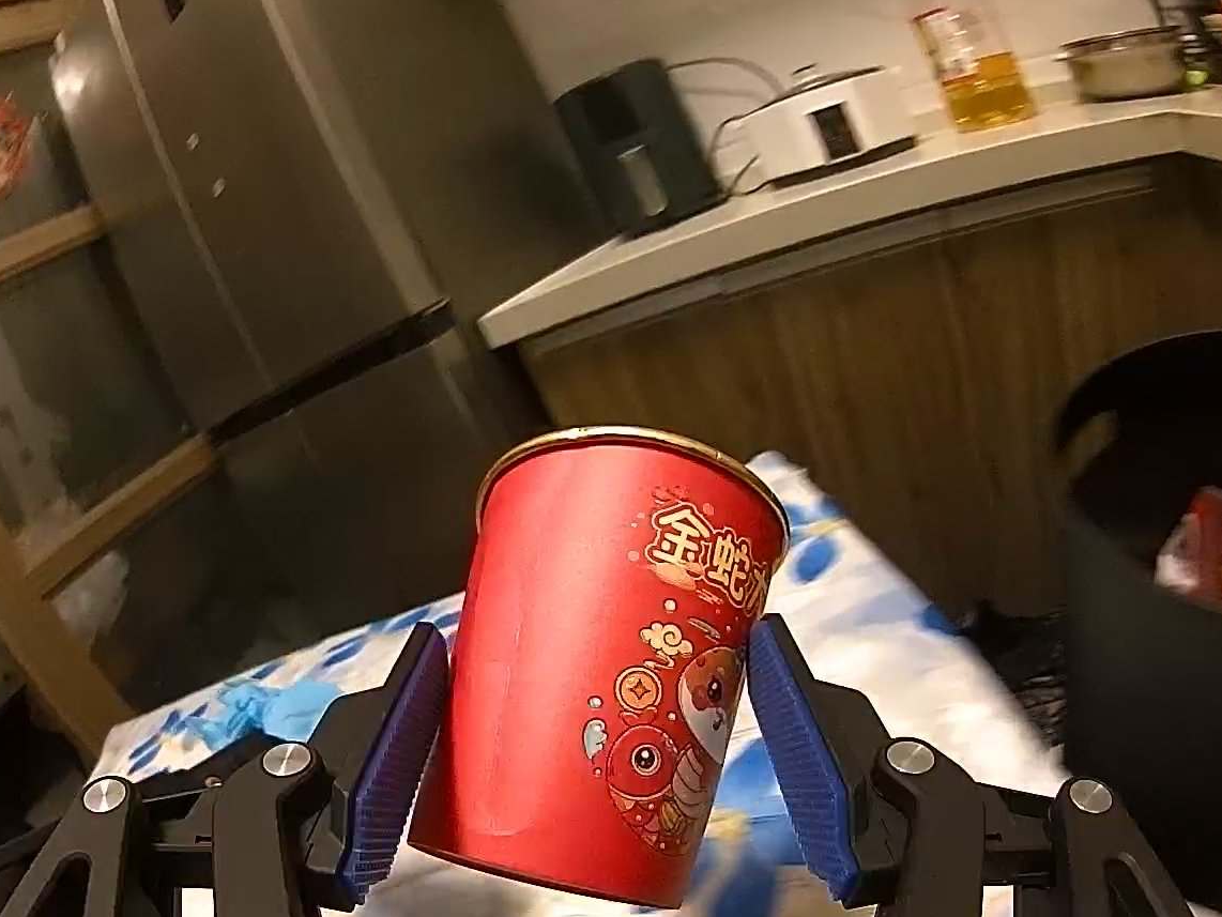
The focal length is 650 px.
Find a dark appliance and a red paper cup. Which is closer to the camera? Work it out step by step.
Dark appliance: at (625, 122), depth ≈ 100.4 cm
Red paper cup: at (625, 556), depth ≈ 10.6 cm
Depths: 10.6 < 100.4
Closer: red paper cup
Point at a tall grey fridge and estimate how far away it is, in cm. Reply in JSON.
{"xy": [316, 136], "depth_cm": 72.2}
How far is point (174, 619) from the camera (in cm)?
115.4
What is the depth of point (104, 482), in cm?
107.1
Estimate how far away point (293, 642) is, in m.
1.382
